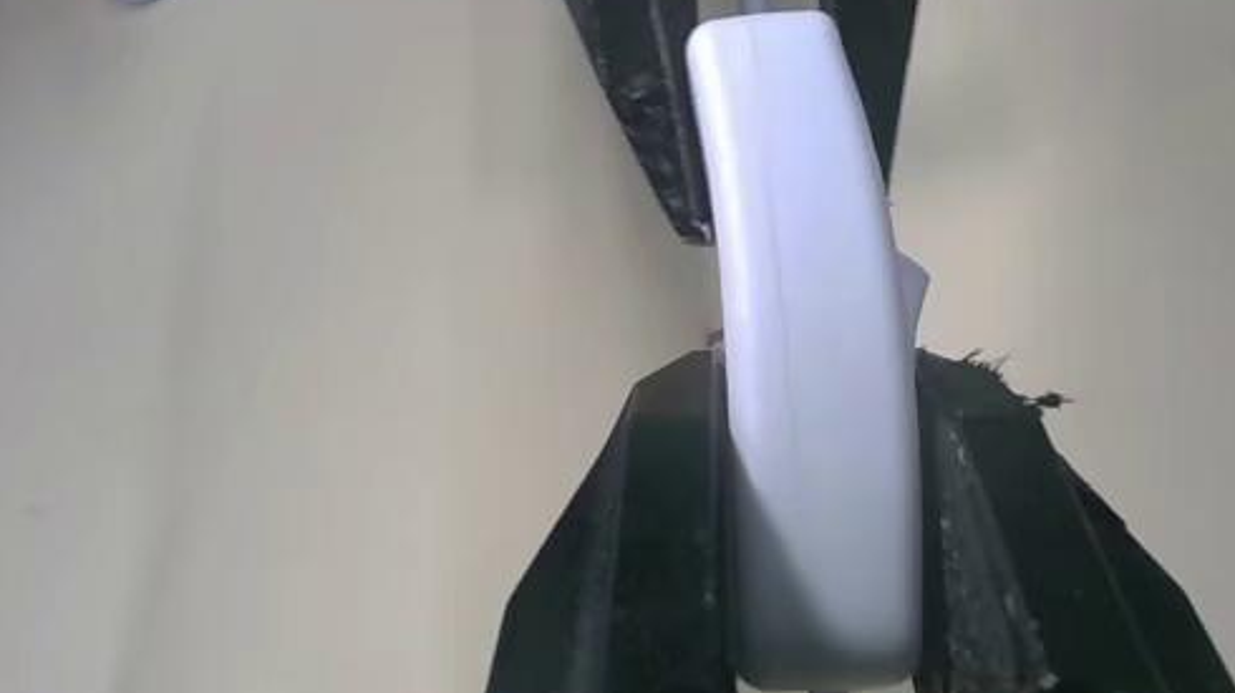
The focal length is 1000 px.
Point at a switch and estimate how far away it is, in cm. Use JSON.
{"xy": [802, 412], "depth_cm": 7.3}
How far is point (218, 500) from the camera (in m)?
0.207
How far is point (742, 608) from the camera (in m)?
0.070
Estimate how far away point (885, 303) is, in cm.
7.6
